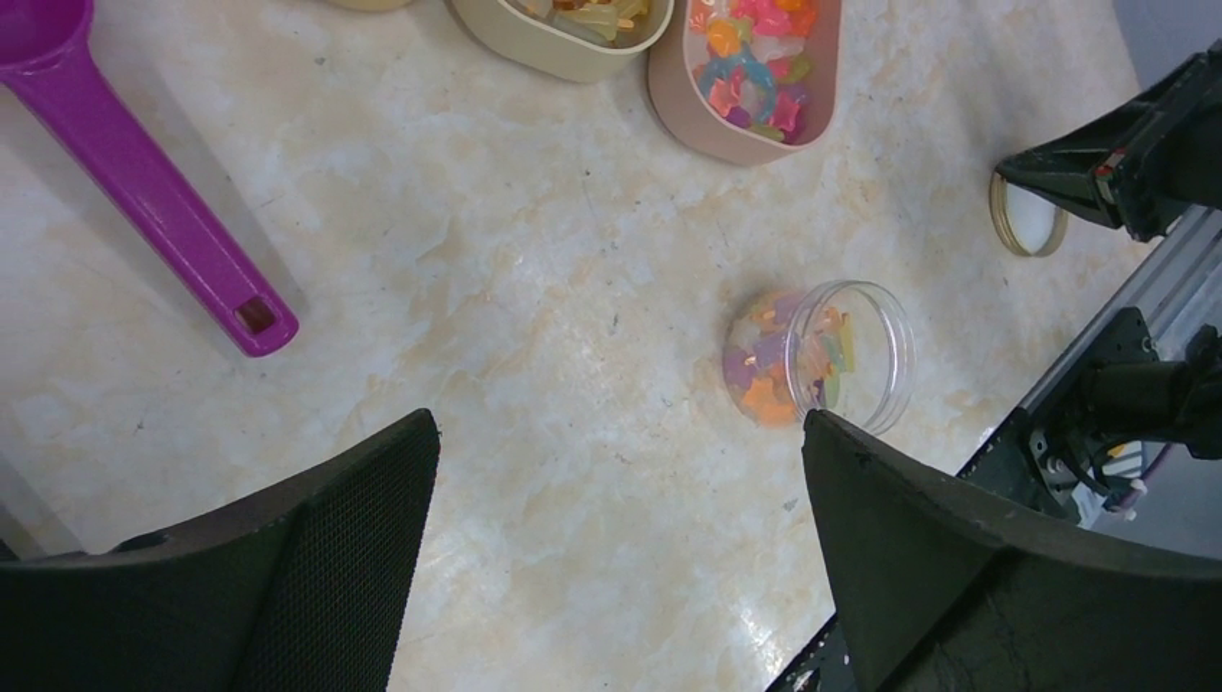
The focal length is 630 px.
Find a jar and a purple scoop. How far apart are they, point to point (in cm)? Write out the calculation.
Jar: at (820, 352), depth ≈ 33.7 cm
Purple scoop: at (52, 78), depth ≈ 19.5 cm
Difference across the image ≈ 30.0 cm
Depth difference = 33.7 - 19.5 = 14.2 cm
Straight-line distance = √(difference across the image² + depth difference²) = √(30.0² + 14.2²) = 33.2 cm
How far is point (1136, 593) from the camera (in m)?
0.053
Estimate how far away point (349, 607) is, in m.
0.099
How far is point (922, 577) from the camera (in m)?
0.090
